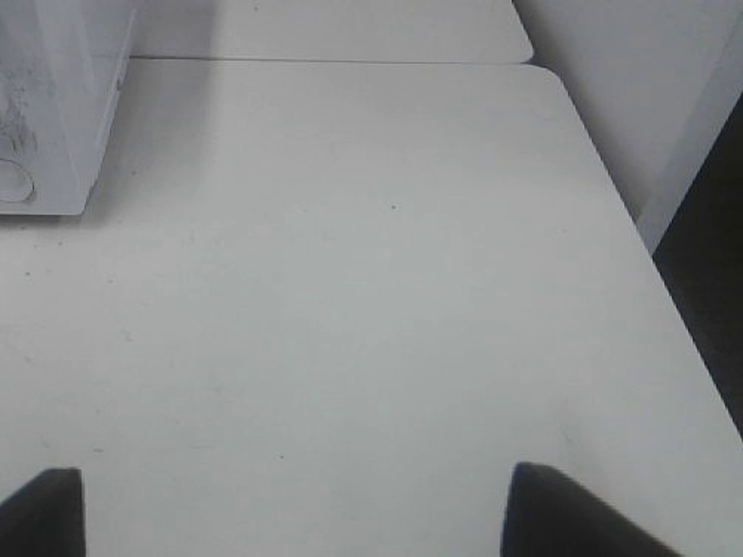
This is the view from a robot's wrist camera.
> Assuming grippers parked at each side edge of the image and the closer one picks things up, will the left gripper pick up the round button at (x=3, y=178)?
yes
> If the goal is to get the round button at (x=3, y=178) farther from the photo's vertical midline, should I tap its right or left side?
right
